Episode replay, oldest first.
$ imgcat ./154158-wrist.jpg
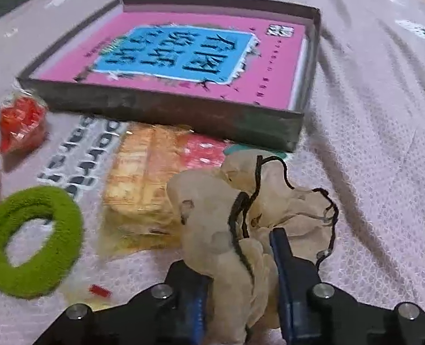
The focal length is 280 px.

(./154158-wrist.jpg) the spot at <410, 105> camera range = 0.221 metres.
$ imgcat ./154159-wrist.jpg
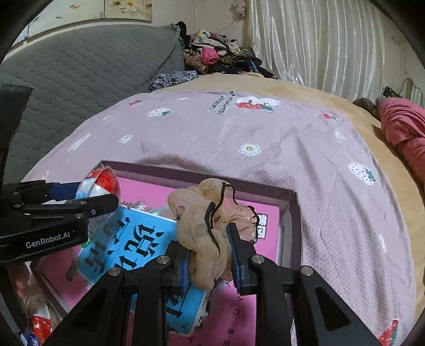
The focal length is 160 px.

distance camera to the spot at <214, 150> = 0.265 metres.
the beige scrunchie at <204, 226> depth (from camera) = 0.094 metres.
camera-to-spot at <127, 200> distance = 0.210 metres.
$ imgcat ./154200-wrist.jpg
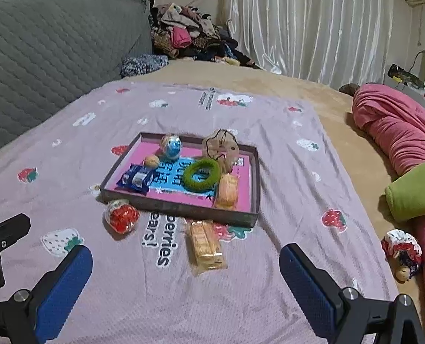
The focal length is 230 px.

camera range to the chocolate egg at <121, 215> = 0.341 metres.
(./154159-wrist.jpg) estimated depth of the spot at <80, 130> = 0.430 metres.
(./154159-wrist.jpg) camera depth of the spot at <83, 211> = 0.098 metres.
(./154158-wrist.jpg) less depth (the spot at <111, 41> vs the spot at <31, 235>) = The spot at <31, 235>.
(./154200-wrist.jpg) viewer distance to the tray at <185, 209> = 0.397 metres.
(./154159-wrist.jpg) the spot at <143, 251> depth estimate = 0.158 metres.
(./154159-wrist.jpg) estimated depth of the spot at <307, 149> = 0.254 metres.
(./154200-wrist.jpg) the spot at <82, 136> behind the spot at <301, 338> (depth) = 0.352 metres.
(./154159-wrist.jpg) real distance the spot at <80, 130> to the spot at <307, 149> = 0.687 metres.
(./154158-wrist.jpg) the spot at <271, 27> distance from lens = 0.321 metres.
